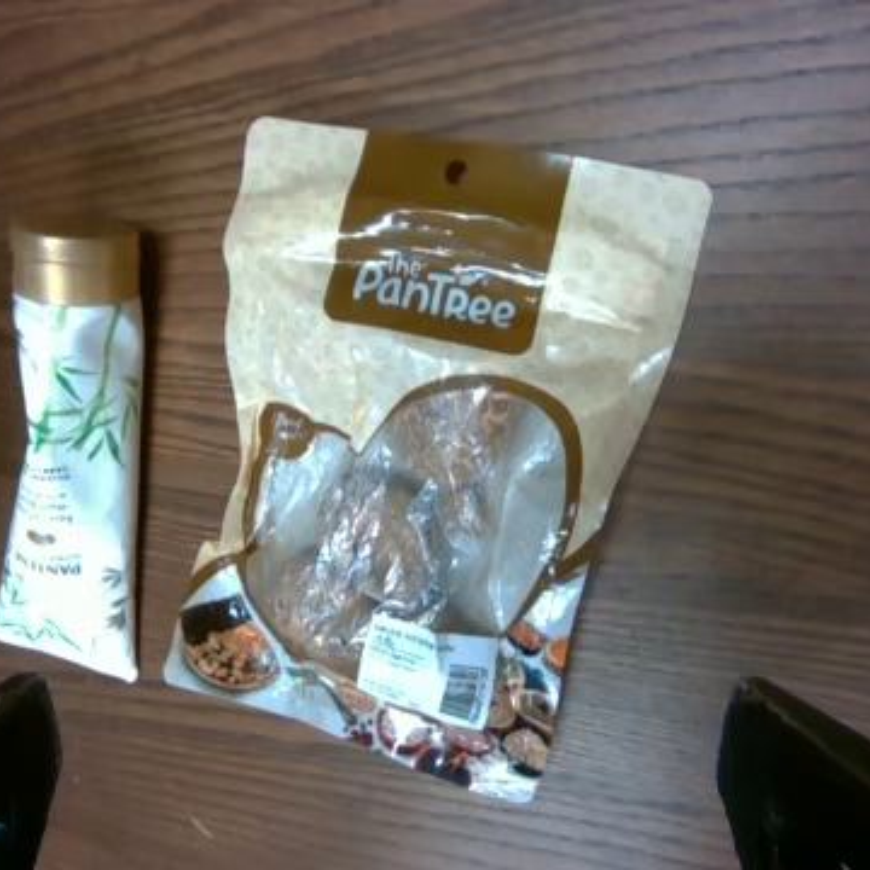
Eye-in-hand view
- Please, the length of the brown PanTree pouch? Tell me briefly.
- 22.6 cm, roughly.
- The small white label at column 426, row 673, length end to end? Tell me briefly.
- 4.8 cm or so.
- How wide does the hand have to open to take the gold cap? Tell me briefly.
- Maybe 4.4 cm.
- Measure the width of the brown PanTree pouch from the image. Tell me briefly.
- I'd say 14.0 cm.
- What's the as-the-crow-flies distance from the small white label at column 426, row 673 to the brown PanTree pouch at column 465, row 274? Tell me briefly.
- approx 14.2 cm
